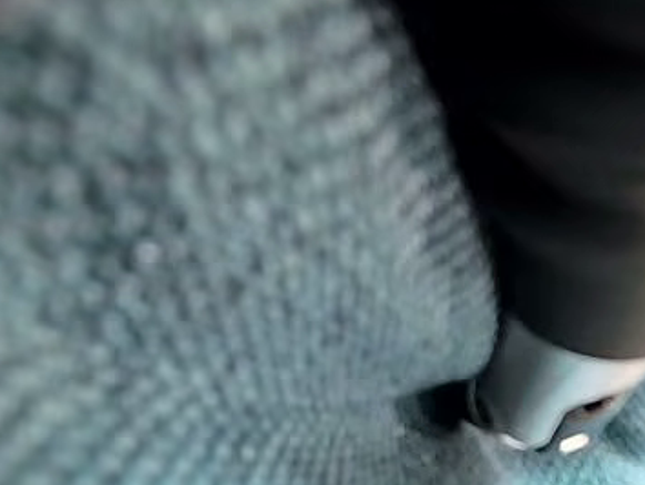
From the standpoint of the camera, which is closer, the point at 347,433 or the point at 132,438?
the point at 132,438

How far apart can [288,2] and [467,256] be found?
3.9cm

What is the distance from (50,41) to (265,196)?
2.3 centimetres

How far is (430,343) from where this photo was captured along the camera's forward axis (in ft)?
0.255

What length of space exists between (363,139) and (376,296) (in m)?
0.019

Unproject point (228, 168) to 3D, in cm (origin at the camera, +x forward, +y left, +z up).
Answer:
(5.9, 0.9, 0.7)

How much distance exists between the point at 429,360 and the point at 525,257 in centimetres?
2.0

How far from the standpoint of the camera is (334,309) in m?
0.068

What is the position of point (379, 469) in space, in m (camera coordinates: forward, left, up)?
(0.076, -0.008, -0.033)

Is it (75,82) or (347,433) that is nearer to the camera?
(75,82)

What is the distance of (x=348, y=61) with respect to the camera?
63mm

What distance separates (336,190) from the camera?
6.4 cm

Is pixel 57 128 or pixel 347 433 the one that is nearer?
pixel 57 128

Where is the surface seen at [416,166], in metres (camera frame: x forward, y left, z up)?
(0.069, -0.012, 0.009)

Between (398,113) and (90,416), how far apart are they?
0.155ft

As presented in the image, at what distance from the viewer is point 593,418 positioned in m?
0.083

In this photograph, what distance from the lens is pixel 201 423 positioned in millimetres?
60

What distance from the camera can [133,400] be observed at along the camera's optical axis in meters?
0.057

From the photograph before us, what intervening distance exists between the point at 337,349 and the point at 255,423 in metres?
0.014

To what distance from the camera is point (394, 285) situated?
0.232ft

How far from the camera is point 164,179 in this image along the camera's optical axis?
5.7 cm
